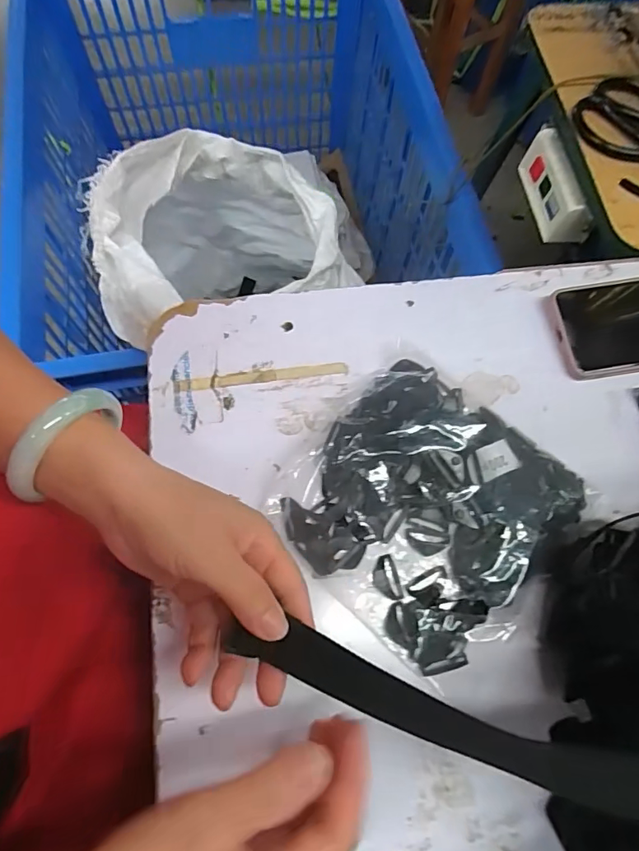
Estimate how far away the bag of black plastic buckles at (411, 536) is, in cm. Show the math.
Endpoints: (297, 462), (508, 637)
Real span ≈ 18.8 cm
Apparent span = sqrt((508 - 297)^2 + (637 - 462)^2) = 274 px
Focal length ≈ 480 px
Depth = focal length * real span / apparent span = 480 * 18.8 / 274 = 32.9 cm
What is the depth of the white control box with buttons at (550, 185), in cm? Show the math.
Endpoints: (540, 130), (580, 243)
Real span ≈ 12.7 cm
Apparent span = sqrt((580 - 540)^2 + (243 - 130)^2) = 120 px
Depth = focal length * real span / apparent span = 480 * 12.7 / 120 = 50.8 cm
